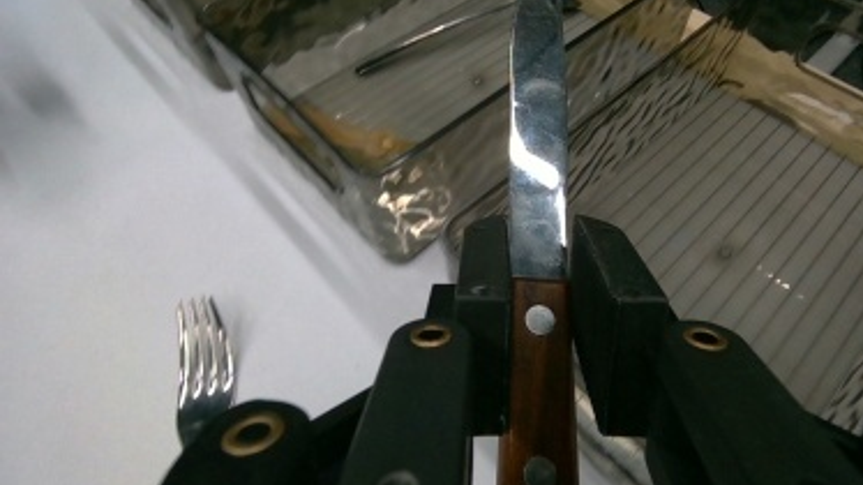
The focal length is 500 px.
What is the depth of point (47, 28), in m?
0.376
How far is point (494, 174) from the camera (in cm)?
27.1
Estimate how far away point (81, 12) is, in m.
0.387
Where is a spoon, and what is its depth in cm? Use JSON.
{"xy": [386, 54], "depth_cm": 35.2}
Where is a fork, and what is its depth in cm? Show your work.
Location: (206, 391)
Edges: (181, 371), (234, 371)
Size in pixels = 234 − 181 = 53 px
True size ≈ 2.5 cm
Distance from the camera = focal length × true size ÷ size in pixels = 500 × 2.5 ÷ 53 = 23.6 cm
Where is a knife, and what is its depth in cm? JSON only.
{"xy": [538, 442], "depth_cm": 7.9}
